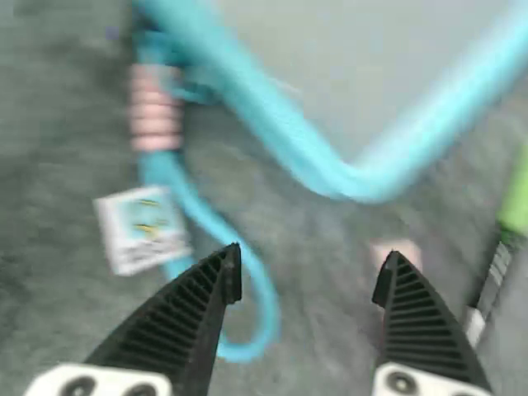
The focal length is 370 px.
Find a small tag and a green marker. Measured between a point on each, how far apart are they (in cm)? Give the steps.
Small tag: pixel (140, 220), depth ≈ 14.8 cm
Green marker: pixel (512, 218), depth ≈ 17.3 cm
Gap in the image plane ≈ 16.4 cm
Depth gap = 17.3 - 14.8 = 2.5 cm
Distance = √(gap in the image plane² + depth gap²) = √(16.4² + 2.5²) = 16.6 cm
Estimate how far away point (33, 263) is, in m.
0.152
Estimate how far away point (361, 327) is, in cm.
17.0
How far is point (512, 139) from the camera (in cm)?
17.7
